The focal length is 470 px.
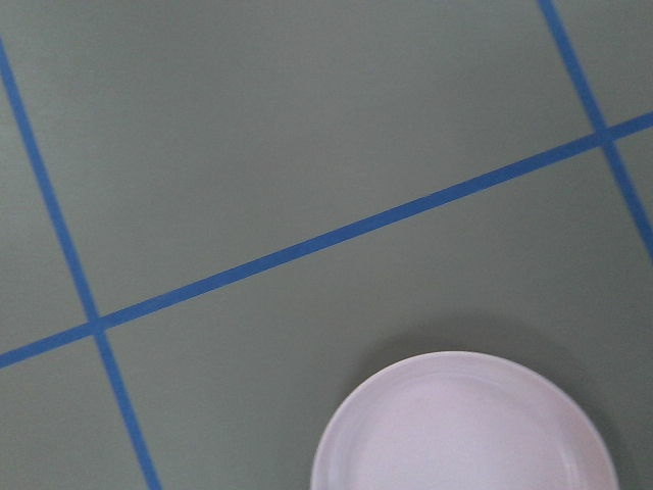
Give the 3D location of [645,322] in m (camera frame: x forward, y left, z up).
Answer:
(0.328, -0.221, -0.052)

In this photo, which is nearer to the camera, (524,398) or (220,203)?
(524,398)

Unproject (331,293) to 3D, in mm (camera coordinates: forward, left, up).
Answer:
(346, -3, -34)

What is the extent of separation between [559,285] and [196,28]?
32.7 cm

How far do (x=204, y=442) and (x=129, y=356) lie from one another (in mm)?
85

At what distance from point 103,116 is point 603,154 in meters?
0.369

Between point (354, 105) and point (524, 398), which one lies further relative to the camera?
point (354, 105)

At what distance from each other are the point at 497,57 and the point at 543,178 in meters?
0.093

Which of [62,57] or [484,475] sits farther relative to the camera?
[62,57]

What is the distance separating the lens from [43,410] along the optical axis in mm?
359

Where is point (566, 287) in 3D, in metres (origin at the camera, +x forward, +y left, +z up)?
(0.333, -0.169, -0.028)

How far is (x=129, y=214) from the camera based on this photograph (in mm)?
359

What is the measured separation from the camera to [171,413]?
35.2 cm

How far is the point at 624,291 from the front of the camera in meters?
0.329

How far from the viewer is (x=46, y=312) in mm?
362

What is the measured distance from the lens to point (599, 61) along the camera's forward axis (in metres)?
0.335

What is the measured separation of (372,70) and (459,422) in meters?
0.259

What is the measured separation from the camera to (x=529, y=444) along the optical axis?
32.5 cm

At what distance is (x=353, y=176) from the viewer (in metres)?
0.347

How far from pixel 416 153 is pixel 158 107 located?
197 mm

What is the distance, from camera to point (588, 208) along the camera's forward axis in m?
0.333
